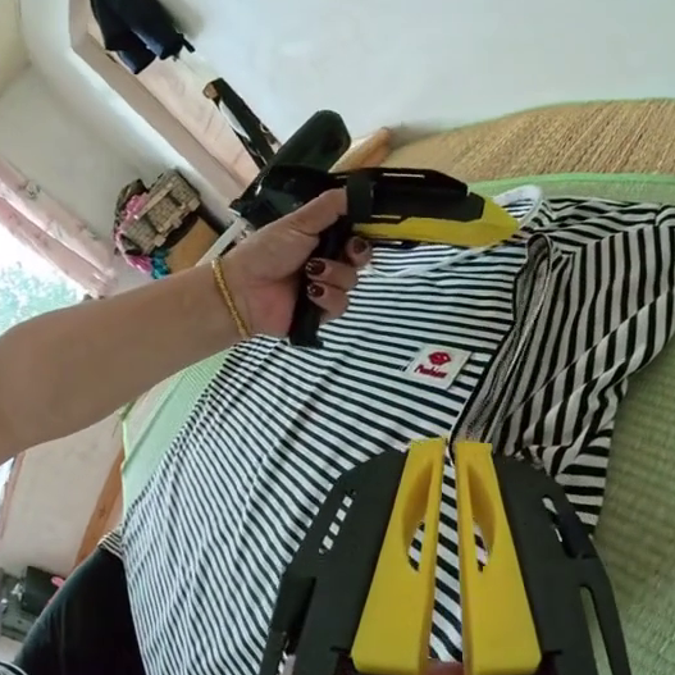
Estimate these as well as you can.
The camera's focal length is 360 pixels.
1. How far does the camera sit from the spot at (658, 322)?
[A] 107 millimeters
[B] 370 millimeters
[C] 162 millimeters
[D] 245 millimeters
[C] 162 millimeters
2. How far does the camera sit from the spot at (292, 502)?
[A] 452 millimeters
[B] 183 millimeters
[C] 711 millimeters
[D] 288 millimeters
[D] 288 millimeters
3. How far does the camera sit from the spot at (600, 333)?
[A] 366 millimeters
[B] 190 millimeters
[B] 190 millimeters
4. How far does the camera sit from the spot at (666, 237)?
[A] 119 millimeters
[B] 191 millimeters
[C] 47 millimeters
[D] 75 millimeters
[B] 191 millimeters
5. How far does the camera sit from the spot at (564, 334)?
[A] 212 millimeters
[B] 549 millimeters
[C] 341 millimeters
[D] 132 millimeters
[A] 212 millimeters
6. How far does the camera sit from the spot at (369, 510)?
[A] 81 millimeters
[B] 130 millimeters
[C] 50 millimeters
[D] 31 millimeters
[A] 81 millimeters
